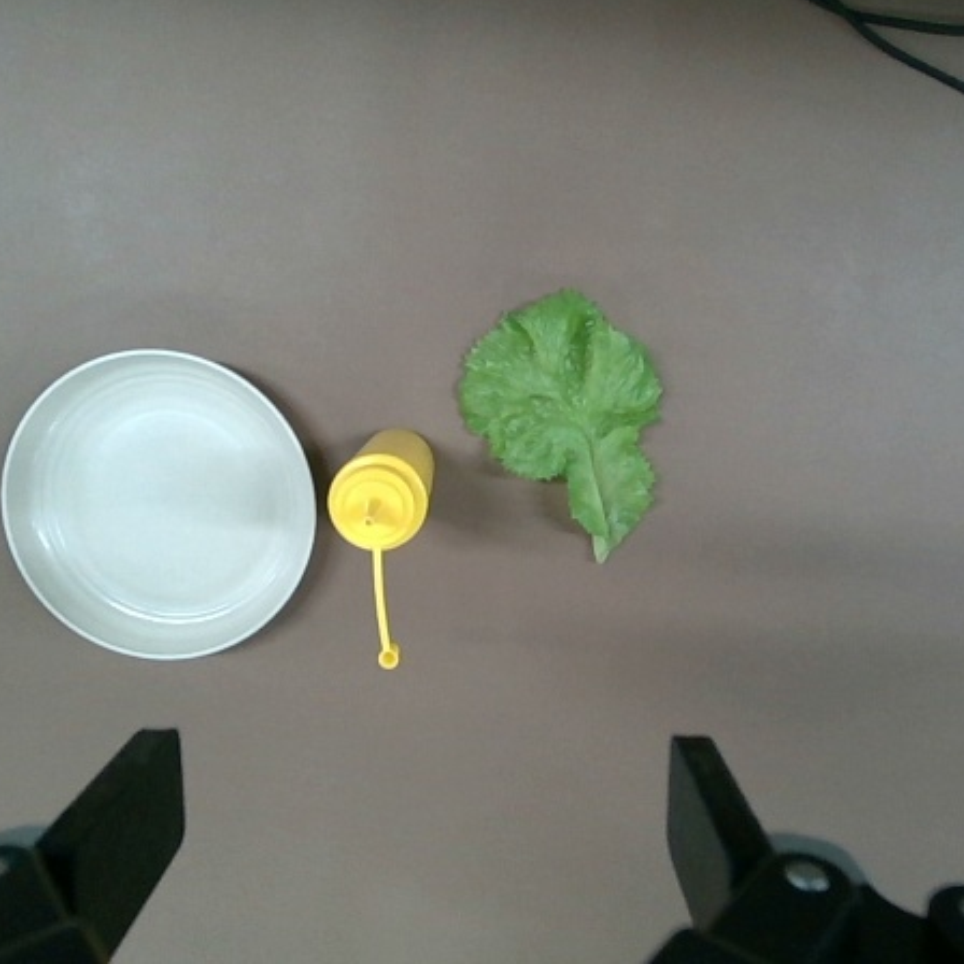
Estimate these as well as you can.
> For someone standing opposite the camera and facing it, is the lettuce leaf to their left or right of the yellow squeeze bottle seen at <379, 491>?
left
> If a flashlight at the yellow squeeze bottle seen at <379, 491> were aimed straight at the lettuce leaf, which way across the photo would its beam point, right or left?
right
